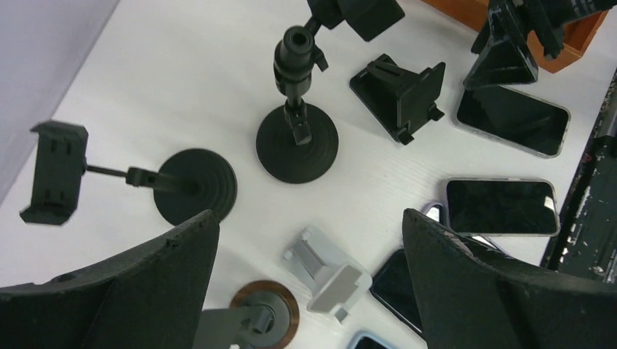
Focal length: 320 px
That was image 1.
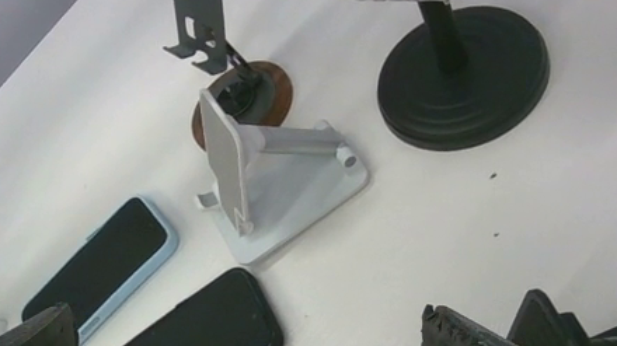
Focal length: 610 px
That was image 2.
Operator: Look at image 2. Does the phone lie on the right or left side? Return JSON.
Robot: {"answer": "left"}
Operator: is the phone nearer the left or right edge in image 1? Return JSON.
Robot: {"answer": "right"}
